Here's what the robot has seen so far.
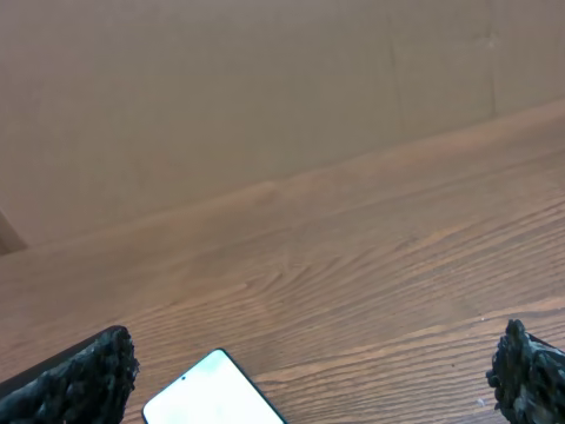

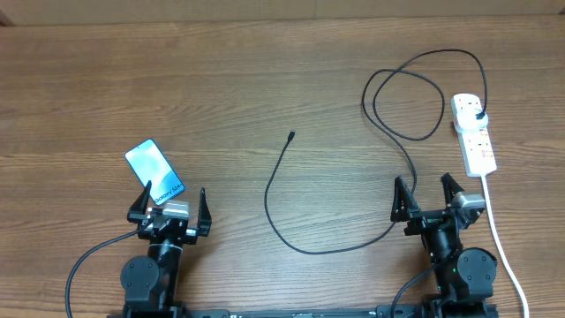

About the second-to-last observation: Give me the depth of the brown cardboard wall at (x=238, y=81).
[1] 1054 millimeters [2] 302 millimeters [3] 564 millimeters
[3]

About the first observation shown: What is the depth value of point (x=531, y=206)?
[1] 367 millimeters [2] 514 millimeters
[1]

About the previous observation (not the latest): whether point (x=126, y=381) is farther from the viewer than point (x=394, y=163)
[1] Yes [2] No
[2]

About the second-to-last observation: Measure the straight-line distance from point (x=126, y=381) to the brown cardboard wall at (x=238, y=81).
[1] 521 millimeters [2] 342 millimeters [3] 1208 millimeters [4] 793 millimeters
[1]

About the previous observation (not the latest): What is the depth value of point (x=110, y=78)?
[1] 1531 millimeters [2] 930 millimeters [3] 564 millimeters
[3]

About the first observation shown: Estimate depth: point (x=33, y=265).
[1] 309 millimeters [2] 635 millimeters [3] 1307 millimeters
[2]

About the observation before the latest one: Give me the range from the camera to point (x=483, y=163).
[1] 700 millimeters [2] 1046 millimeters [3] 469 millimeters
[3]

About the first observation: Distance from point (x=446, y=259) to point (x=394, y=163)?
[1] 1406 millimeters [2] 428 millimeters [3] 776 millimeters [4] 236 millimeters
[4]

